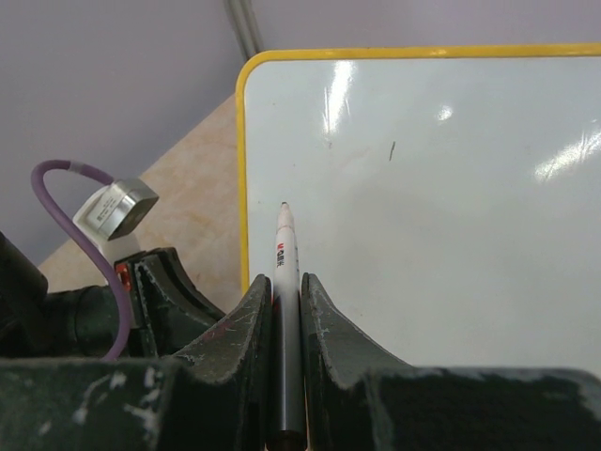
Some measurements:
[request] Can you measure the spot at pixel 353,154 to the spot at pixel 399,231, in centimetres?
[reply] about 5.5 cm
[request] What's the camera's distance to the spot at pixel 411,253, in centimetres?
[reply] about 25.2 cm
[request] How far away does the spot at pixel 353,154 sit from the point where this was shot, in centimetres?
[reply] about 24.8 cm
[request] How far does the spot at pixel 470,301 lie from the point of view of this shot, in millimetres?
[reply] about 247 mm
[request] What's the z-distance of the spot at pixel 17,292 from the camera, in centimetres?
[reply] about 27.8 cm
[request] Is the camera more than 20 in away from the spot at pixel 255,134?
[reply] no
